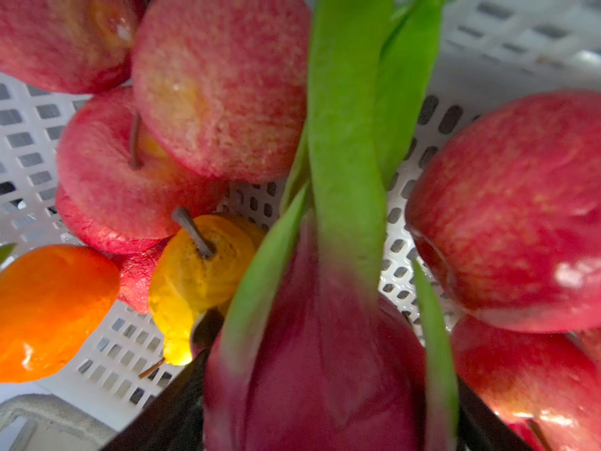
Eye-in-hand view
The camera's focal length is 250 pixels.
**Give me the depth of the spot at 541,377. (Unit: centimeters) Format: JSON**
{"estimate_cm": 9.1}

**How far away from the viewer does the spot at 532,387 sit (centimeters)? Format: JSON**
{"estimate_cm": 9.1}

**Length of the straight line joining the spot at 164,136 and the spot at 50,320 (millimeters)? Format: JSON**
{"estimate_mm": 107}

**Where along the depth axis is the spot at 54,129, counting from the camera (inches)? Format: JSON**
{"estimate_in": 5.3}

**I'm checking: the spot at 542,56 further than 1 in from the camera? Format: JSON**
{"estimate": true}

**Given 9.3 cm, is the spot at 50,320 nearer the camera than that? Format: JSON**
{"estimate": false}

